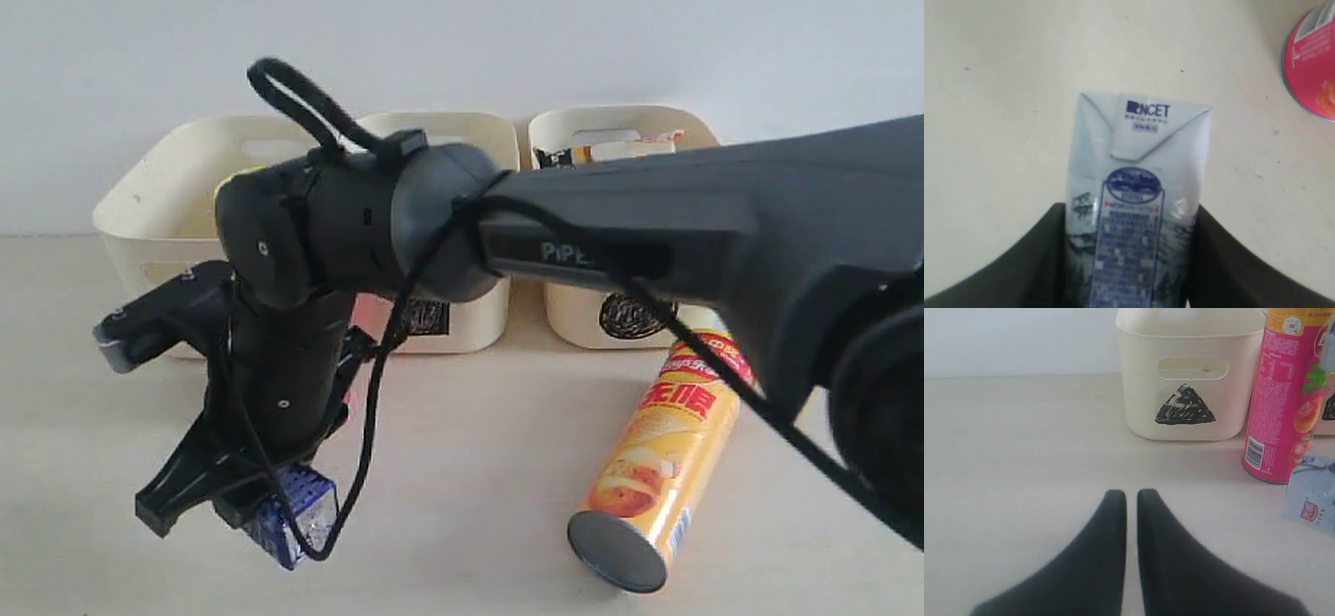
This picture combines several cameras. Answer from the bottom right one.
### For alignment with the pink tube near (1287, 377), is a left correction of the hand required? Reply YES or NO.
NO

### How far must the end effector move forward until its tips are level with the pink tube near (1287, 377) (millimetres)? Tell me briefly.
249 millimetres more.

